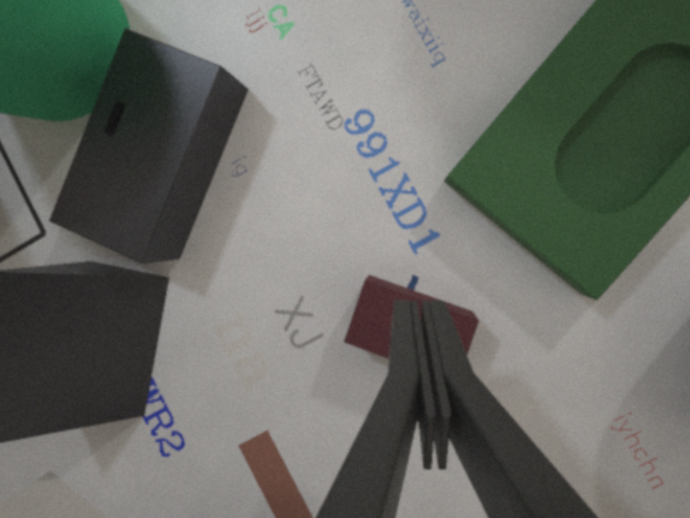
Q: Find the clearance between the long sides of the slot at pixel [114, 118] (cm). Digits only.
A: 0.4
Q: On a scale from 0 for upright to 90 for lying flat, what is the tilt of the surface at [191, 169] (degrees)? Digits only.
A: 0
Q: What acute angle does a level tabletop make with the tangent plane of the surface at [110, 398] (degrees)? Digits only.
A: 50
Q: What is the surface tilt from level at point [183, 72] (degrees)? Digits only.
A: 0
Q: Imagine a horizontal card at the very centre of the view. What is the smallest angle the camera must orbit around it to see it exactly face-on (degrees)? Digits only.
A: 10
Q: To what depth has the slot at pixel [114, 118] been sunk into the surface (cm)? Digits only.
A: 0.5
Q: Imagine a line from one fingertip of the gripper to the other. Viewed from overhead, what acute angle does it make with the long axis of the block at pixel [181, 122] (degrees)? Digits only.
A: 67
